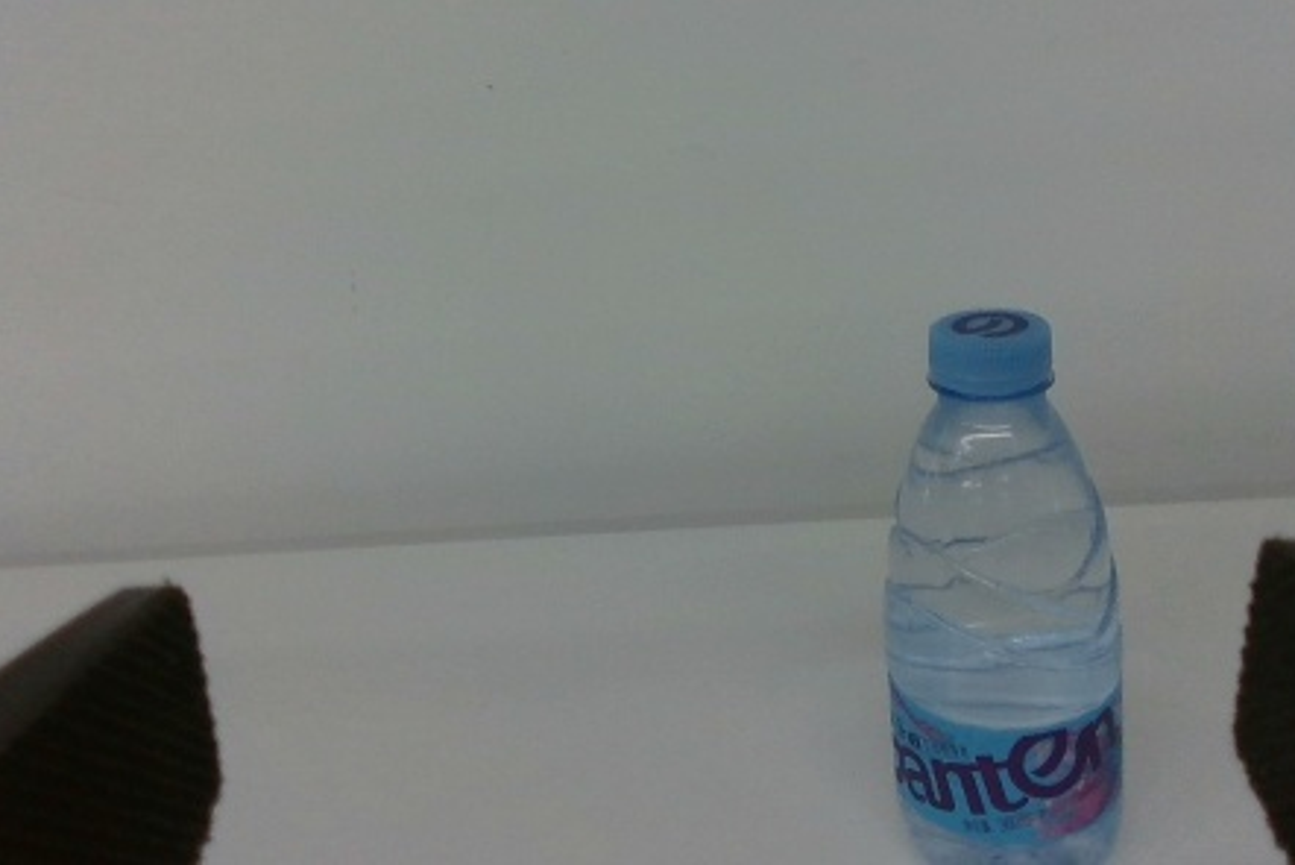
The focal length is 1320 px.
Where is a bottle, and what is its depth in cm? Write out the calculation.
Pixel: (1003, 567)
Edge pixels: (889, 587), (1114, 587)
Size in the image = 1114 - 889 = 225 px
Physical size ~ 5.8 cm
Depth = focal length * physical size / size in the image = 1320 * 5.8 / 225 = 34.0 cm
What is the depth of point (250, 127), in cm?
60.9
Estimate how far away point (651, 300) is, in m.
0.629
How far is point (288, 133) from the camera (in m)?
0.609
